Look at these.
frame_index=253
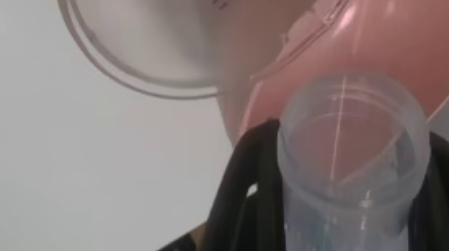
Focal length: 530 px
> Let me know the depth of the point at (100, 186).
approximately 12.4 in
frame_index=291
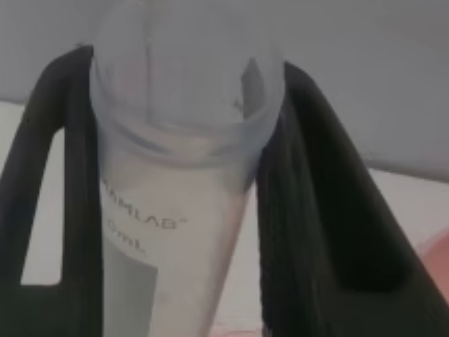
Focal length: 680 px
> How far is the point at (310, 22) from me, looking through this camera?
approximately 14.3 in
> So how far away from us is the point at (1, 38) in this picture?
approximately 16.2 in
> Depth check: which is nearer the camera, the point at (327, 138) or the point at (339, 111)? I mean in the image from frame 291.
the point at (327, 138)
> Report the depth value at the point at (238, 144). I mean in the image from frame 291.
approximately 4.2 in
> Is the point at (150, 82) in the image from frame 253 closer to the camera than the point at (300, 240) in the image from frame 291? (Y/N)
N
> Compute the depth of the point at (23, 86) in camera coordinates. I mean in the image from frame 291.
approximately 17.4 in
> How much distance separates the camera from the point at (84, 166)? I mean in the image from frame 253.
approximately 11.7 in
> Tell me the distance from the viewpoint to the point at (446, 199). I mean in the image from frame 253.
approximately 3.7 in
